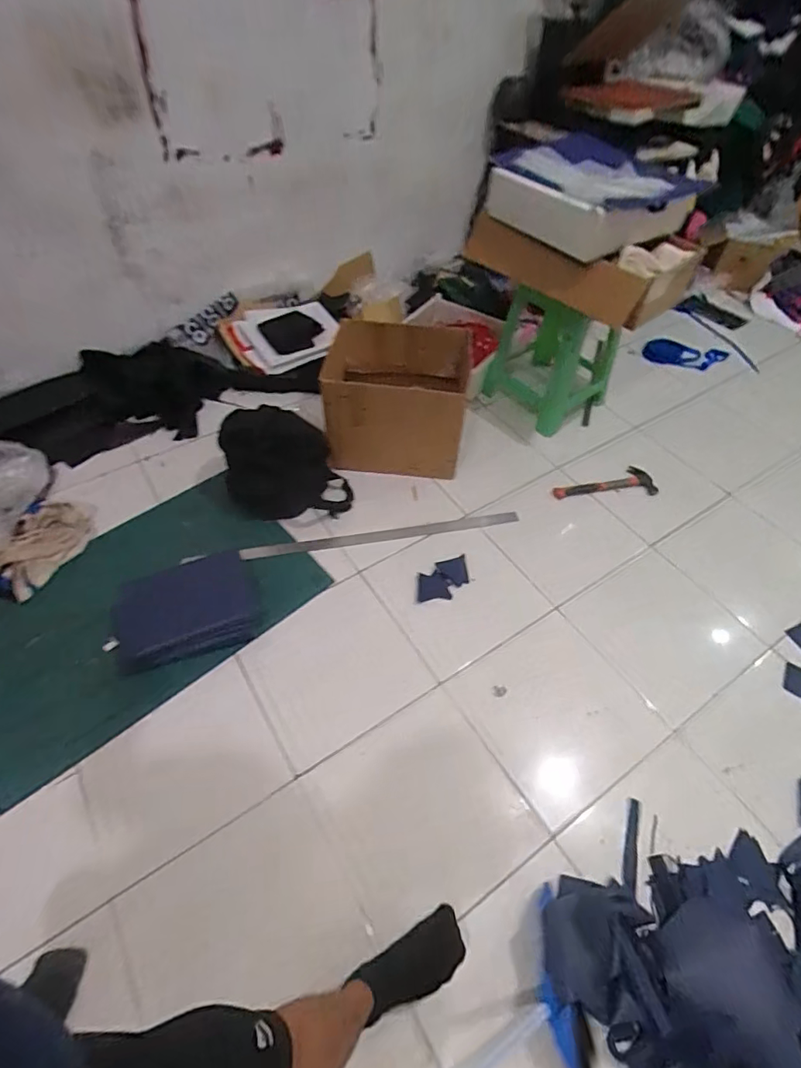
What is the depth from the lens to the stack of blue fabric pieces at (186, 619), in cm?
137.9
